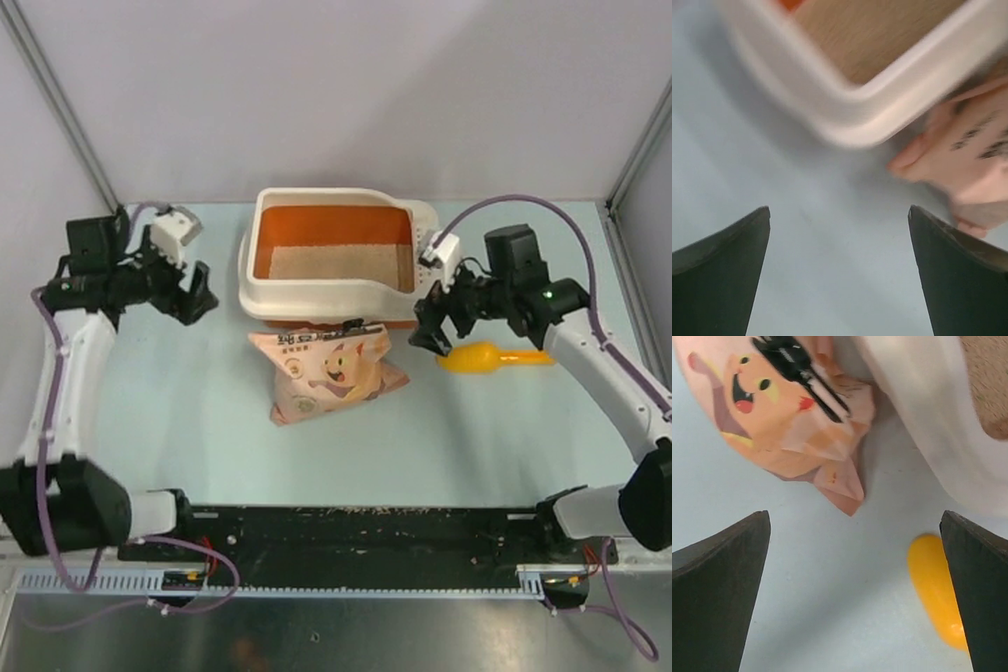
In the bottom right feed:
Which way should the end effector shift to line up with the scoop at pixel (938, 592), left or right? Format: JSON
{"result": "right"}
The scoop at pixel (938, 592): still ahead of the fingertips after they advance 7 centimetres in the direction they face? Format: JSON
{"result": false}
